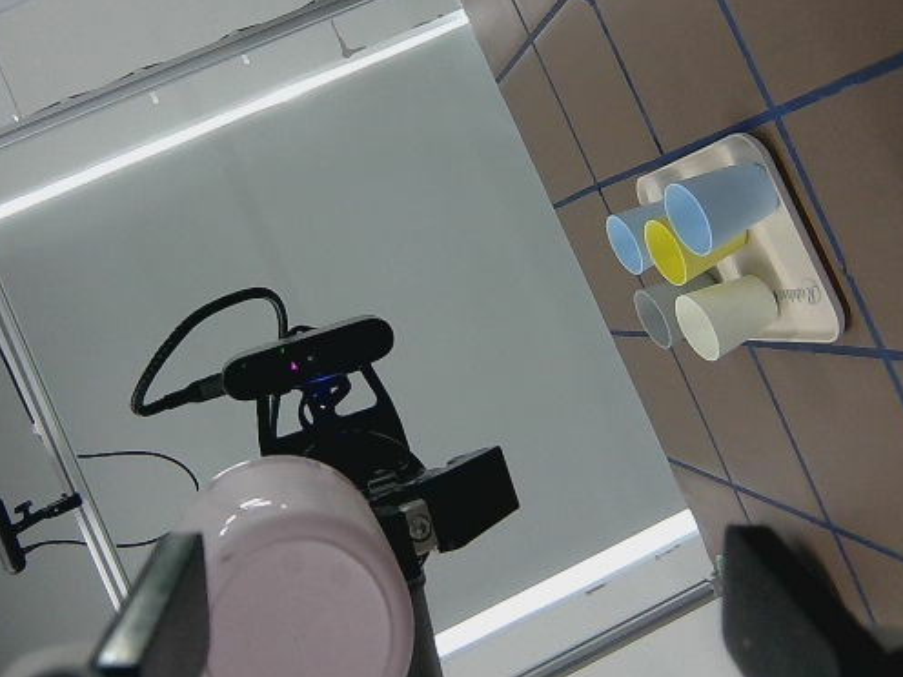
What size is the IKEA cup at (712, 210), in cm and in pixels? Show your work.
Real size: about 10.2 cm
Opposite edges: (672, 224), (775, 190)
Size in pixels = sqrt((775 - 672)^2 + (224 - 190)^2) = 108 px
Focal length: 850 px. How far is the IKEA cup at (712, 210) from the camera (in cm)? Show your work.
Distance from the camera = focal length * real size / size in pixels = 850 * 10.2 / 108 = 80.3 cm
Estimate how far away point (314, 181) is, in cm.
249.4
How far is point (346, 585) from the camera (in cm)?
21.7
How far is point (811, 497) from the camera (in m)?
1.009
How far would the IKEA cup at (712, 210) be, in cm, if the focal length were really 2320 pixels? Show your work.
Distance from the camera = focal length * real size / size in pixels = 2320 * 10.2 / 108 = 219.1 cm
